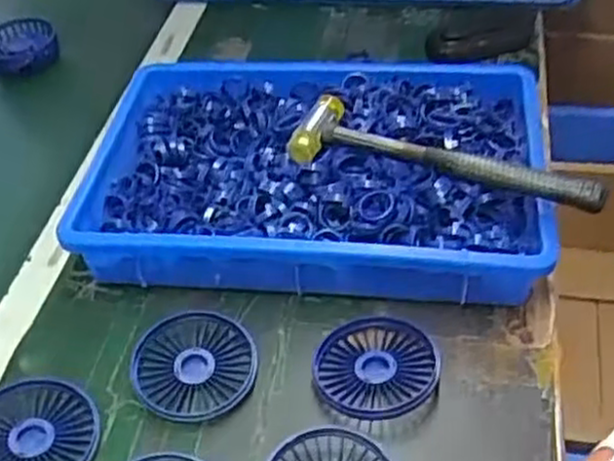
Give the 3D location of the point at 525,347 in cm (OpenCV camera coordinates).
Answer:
(15.9, 8.5, 54.1)

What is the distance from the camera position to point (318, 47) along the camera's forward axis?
3.052ft

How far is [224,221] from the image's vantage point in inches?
23.24

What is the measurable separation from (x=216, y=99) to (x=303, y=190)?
16.2cm

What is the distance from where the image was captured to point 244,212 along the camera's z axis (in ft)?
1.947

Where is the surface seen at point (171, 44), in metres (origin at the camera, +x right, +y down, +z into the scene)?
(-0.157, -0.214, 0.876)

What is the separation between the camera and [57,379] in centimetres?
52.8

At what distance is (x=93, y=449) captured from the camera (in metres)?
0.500

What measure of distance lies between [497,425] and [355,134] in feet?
0.812

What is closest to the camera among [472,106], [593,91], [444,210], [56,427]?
[56,427]

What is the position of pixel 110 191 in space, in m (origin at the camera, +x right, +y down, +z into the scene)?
(-0.161, -0.032, 0.618)

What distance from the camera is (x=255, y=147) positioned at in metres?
0.648

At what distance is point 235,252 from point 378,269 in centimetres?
10.5

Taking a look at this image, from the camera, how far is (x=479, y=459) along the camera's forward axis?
48.4cm

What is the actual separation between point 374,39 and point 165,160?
1.198ft

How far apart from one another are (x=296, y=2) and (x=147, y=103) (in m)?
0.297

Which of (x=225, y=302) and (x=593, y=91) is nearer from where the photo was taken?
(x=225, y=302)

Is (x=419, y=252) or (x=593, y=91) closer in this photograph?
(x=419, y=252)

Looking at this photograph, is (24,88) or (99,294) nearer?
(99,294)

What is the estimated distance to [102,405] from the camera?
0.522 m

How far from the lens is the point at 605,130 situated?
3.277 ft

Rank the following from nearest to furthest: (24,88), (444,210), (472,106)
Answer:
(444,210) < (472,106) < (24,88)

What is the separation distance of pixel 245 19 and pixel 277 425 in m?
0.560
